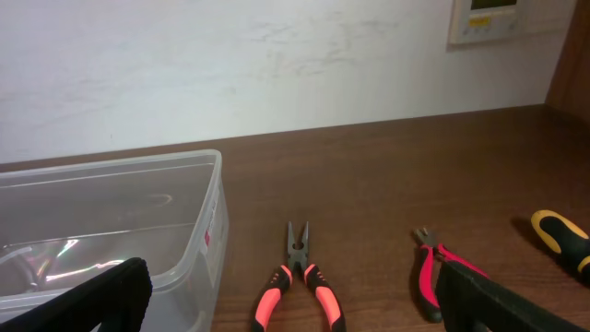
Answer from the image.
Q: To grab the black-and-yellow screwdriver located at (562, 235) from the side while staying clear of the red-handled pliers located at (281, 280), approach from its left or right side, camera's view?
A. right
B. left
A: A.
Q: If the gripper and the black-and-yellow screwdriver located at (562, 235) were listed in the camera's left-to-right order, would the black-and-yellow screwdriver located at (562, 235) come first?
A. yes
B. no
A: B.
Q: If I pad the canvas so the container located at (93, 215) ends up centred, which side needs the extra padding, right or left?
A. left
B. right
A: A.
